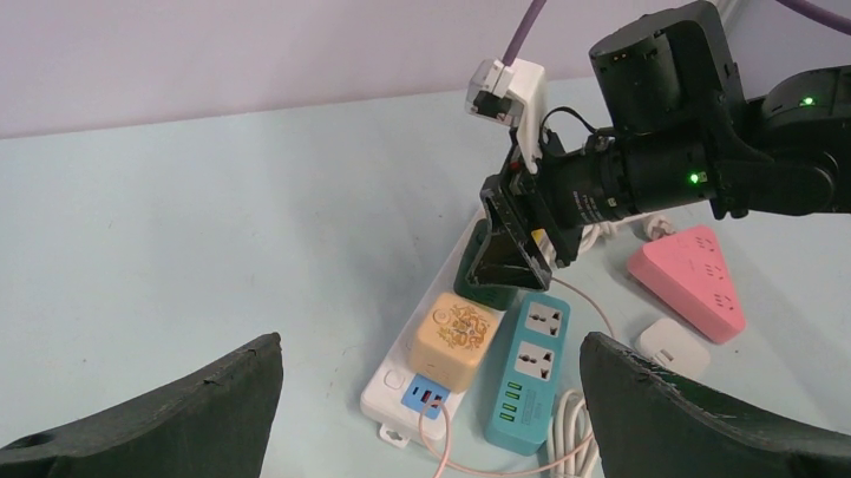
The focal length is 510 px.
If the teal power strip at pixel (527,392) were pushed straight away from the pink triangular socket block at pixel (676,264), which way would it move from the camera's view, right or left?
Left.
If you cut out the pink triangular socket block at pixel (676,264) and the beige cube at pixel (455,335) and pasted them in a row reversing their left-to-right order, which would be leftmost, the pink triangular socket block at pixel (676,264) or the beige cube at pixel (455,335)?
The pink triangular socket block.
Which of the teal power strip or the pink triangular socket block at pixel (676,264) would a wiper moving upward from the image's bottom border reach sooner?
The teal power strip.
